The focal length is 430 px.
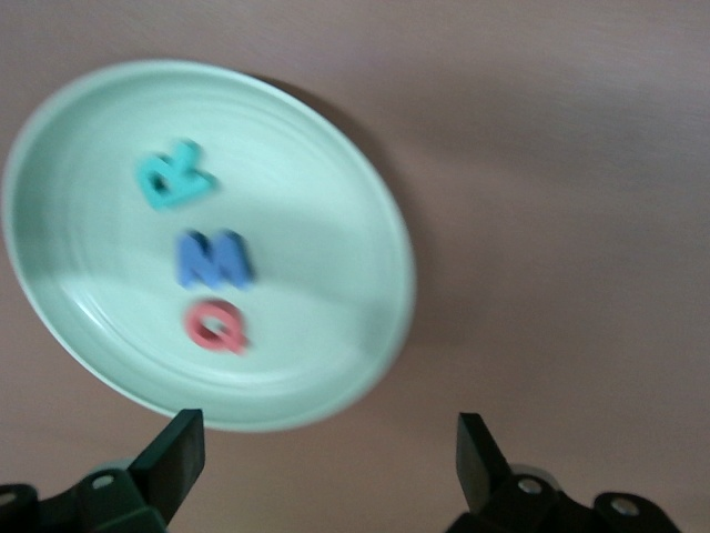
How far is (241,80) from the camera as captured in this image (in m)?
0.170

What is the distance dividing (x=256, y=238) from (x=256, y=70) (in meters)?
0.080

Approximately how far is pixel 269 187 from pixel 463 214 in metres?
0.098

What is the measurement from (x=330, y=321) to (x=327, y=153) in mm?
94

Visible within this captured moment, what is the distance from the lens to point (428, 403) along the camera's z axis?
0.905 feet

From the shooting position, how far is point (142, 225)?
8.91 inches

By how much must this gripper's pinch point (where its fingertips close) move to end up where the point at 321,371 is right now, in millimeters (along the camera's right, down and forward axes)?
(-11, -4, 87)

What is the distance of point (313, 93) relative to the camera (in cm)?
19.5

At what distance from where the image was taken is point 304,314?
0.798 ft

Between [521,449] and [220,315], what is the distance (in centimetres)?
21.7

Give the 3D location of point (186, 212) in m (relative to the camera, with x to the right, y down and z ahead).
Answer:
(-0.088, -0.030, 0.221)

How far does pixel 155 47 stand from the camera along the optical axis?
190mm

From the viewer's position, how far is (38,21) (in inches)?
7.43

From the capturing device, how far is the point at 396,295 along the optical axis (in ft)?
0.698

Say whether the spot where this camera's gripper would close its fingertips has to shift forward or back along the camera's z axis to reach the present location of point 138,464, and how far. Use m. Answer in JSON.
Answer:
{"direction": "back", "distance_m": 0.049}

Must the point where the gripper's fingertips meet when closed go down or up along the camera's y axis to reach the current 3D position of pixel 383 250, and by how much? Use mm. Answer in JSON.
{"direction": "up", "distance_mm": 72}

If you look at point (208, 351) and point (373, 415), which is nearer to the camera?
point (208, 351)

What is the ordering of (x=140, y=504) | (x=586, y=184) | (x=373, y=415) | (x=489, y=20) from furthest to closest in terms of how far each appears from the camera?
1. (x=373, y=415)
2. (x=586, y=184)
3. (x=489, y=20)
4. (x=140, y=504)

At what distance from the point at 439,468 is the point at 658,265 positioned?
0.191 m

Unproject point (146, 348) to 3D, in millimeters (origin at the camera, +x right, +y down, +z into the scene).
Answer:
(-128, 46, 259)

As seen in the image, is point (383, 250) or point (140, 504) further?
point (383, 250)

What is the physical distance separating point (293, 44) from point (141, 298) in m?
0.161

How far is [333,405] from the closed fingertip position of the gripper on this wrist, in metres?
0.079

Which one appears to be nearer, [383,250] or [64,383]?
[383,250]

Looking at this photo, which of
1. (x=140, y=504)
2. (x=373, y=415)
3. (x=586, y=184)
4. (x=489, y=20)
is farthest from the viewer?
(x=373, y=415)

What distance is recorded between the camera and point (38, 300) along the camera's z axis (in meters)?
0.226

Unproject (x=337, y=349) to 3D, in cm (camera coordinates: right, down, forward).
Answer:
(-1.2, 4.5, 24.6)
